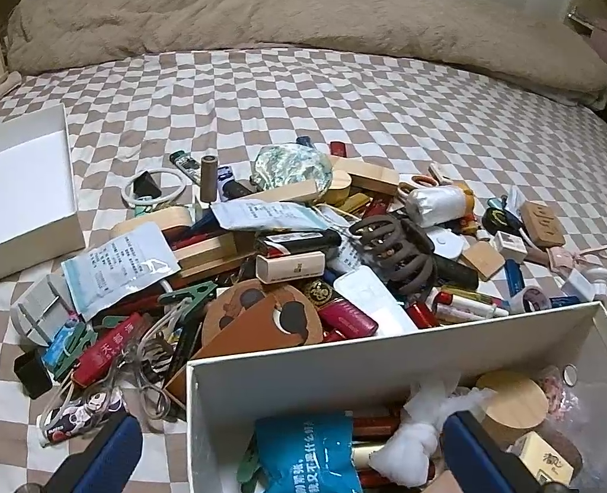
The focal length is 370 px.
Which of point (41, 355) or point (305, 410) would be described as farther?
point (41, 355)

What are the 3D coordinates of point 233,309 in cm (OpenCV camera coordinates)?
(-5.5, 4.9, 28.2)

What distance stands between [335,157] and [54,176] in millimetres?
383

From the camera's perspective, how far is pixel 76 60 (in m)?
0.682

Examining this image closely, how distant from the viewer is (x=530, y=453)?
17.9 centimetres

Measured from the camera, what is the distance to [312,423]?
0.215m

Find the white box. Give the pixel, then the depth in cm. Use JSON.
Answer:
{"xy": [351, 361], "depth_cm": 18.7}

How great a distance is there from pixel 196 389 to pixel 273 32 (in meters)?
0.907

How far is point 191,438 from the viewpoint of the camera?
0.132 m

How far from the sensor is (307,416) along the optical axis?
21.8 cm

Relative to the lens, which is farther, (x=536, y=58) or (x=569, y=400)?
(x=536, y=58)

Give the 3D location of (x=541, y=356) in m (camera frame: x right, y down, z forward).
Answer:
(0.207, 0.084, 0.255)

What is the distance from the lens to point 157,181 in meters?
0.439

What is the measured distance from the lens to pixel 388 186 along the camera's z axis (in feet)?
1.447

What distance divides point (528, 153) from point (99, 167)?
2.559 ft

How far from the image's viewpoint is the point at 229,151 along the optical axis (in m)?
0.492

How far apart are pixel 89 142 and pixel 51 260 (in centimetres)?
24.8

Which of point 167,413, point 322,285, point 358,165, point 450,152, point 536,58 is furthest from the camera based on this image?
point 536,58
